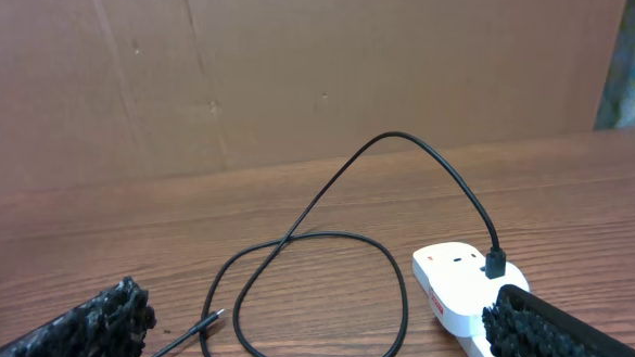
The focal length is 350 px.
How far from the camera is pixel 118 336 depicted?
8.2 cm

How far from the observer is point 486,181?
50.0 centimetres

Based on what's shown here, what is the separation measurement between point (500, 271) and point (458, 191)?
0.24 m

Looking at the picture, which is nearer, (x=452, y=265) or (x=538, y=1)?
(x=452, y=265)

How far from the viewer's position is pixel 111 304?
0.264 feet

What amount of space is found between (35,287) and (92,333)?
0.45 m

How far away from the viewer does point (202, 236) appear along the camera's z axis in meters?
0.47

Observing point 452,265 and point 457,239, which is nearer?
point 452,265

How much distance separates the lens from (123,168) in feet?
2.14

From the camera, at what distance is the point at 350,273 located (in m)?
0.37

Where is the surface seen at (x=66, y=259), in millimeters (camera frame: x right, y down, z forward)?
(-319, 104, 453)

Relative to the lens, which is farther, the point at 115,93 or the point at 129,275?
the point at 115,93

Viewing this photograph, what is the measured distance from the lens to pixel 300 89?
59.0 cm

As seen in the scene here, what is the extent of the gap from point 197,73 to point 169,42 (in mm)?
60

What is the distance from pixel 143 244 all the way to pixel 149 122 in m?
0.25

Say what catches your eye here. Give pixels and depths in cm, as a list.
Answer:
- brown wall [306, 65]: 57.3 cm
- white adapter [453, 277]: 27.0 cm

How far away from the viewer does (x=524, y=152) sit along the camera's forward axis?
56.7 cm

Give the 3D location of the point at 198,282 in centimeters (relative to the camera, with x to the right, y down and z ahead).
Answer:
(-12.8, 11.2, 38.4)
